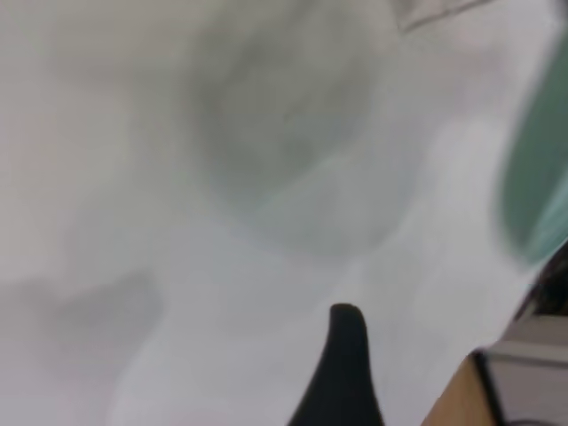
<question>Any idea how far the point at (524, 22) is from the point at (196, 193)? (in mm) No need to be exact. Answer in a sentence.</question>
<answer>As the crow flies, the point at (524, 22) to the point at (196, 193) is 442 mm.</answer>
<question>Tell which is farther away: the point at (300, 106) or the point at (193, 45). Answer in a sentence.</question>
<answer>Between the point at (300, 106) and the point at (193, 45), the one lying at greater depth is the point at (300, 106).</answer>
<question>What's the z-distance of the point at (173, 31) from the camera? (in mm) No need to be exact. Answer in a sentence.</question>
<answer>By my estimate, the point at (173, 31) is 253 mm from the camera.</answer>
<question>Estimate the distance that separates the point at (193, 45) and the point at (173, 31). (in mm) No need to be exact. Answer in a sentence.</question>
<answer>The actual distance between the point at (193, 45) and the point at (173, 31) is close to 12 mm.</answer>
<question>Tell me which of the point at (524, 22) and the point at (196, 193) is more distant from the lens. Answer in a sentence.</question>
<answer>Checking the point at (524, 22) against the point at (196, 193), the farther from the camera turns out to be the point at (524, 22).</answer>
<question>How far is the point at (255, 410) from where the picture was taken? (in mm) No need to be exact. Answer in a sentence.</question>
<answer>The point at (255, 410) lies at roughly 283 mm from the camera.</answer>
